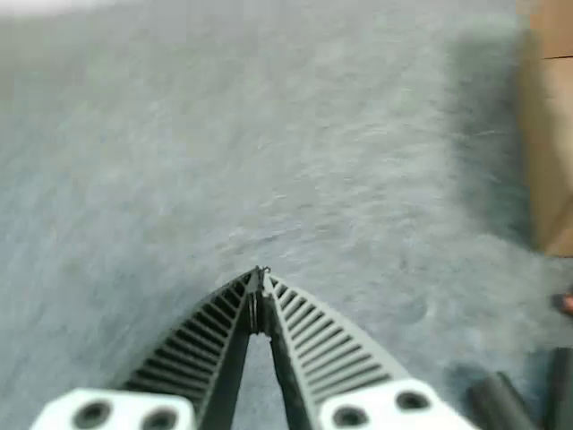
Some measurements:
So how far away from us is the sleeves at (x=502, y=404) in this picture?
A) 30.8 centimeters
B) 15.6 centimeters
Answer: B
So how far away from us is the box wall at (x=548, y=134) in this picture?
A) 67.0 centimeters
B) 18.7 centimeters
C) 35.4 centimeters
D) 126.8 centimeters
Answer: B
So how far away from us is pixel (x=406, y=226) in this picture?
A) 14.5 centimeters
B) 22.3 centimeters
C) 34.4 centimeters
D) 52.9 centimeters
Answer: B
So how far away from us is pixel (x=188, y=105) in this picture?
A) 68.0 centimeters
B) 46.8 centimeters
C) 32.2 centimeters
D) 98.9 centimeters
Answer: C
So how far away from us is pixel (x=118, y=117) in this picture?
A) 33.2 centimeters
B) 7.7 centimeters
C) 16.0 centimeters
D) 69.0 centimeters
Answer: A
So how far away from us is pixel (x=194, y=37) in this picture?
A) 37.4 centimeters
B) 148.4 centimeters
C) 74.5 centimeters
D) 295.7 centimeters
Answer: A
